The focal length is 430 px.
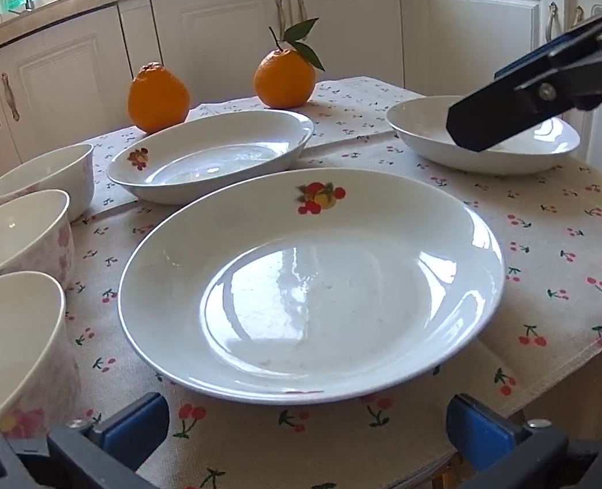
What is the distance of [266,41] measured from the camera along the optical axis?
1131mm

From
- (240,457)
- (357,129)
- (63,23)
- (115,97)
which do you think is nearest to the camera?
(240,457)

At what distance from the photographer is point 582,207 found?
10.77 inches

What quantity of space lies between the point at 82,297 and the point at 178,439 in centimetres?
13.5

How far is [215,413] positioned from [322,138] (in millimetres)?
328

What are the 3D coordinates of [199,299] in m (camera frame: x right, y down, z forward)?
(-0.052, 0.027, 0.215)

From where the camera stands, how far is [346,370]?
168 mm

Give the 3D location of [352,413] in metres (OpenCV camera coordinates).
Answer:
(0.020, 0.065, 0.155)

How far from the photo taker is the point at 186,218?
245 millimetres

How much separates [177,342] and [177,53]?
107.8 centimetres

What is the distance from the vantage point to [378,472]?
0.133 metres

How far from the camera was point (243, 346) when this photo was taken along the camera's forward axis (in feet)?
0.609

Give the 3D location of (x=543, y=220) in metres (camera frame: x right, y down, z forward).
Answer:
(0.167, -0.021, 0.264)

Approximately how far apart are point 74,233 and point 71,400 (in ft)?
0.692

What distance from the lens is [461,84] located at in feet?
3.602

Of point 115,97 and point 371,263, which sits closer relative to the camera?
point 371,263

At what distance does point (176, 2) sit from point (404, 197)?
103.8 cm

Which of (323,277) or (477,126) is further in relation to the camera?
(323,277)

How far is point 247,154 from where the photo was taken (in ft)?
1.290

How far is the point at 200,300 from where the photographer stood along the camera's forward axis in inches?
8.41

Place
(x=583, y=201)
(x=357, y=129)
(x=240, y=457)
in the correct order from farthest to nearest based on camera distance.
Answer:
(x=357, y=129), (x=583, y=201), (x=240, y=457)

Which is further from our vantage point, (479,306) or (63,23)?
(63,23)

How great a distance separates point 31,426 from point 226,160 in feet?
1.003
